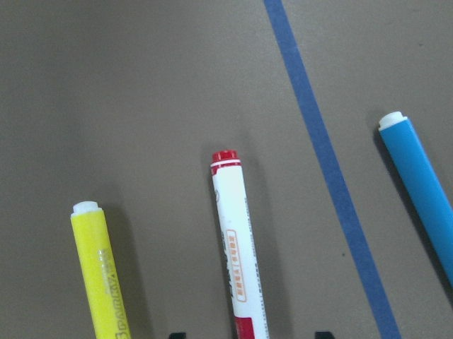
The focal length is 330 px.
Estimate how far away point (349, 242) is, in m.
0.17
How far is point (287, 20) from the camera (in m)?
0.19
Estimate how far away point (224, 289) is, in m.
0.17
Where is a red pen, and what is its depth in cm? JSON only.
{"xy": [236, 261], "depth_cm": 15.7}
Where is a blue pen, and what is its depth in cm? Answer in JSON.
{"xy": [421, 183], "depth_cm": 16.6}
